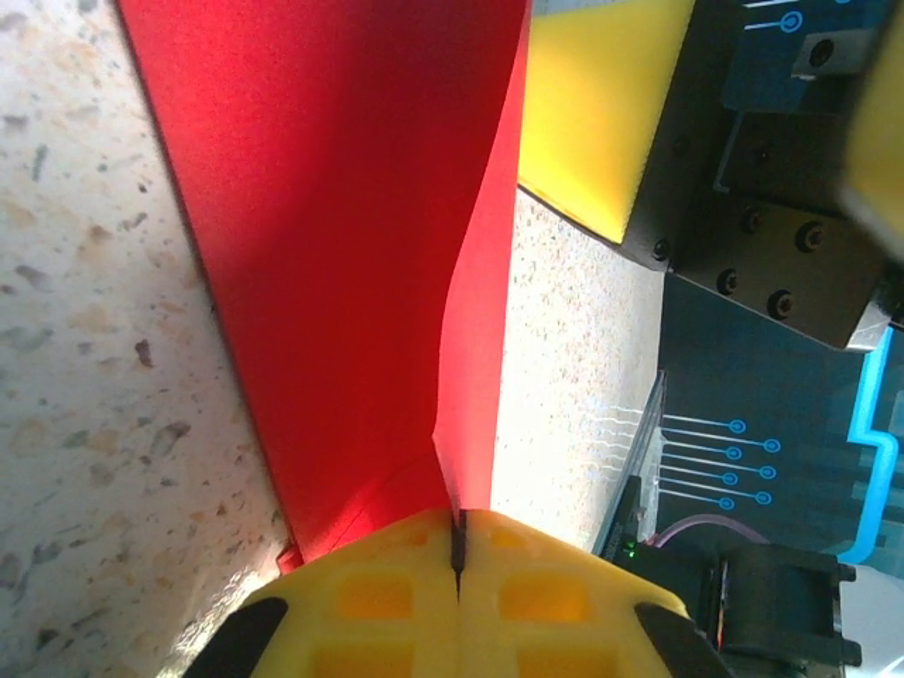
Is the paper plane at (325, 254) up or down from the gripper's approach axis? Up.
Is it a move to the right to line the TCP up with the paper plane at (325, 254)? No.
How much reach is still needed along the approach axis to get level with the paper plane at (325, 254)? Approx. 1.5 centimetres.
